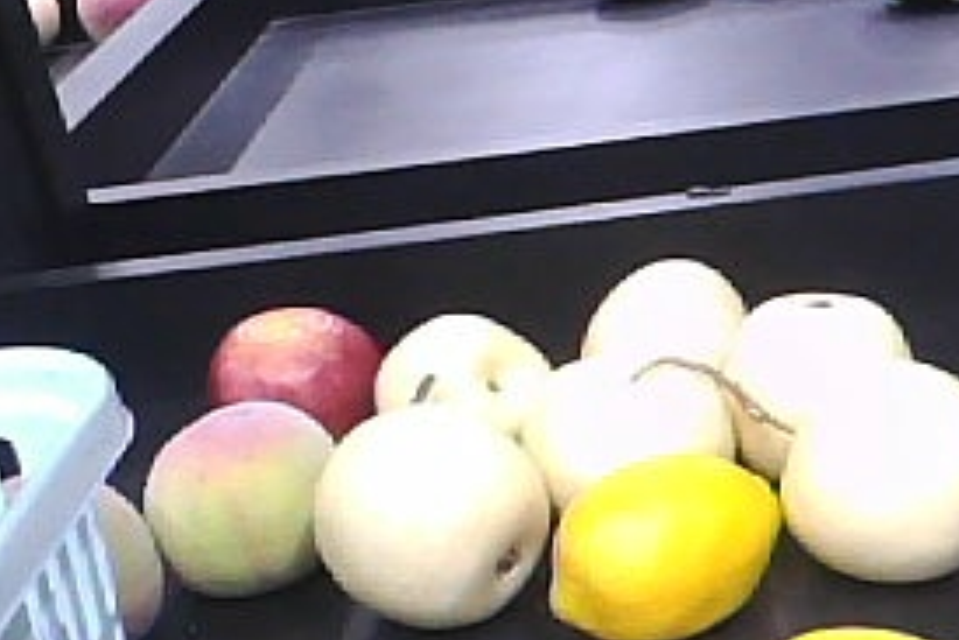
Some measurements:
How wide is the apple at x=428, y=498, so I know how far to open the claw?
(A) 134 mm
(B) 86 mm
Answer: (B) 86 mm
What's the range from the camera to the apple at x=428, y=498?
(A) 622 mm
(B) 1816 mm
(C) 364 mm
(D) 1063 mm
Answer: (A) 622 mm
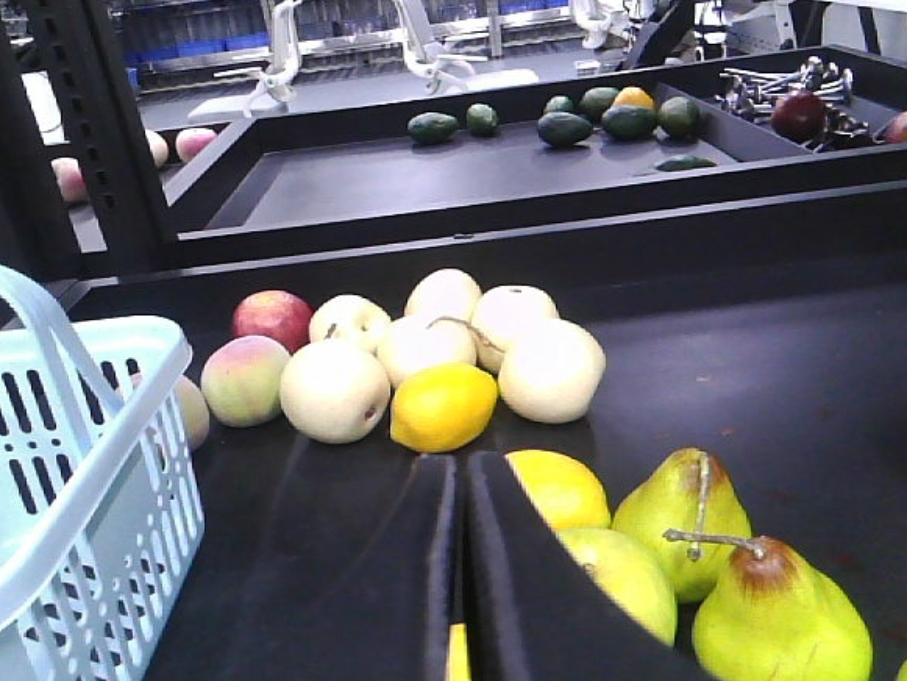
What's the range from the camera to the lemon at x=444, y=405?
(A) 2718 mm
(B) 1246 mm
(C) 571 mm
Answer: (C) 571 mm
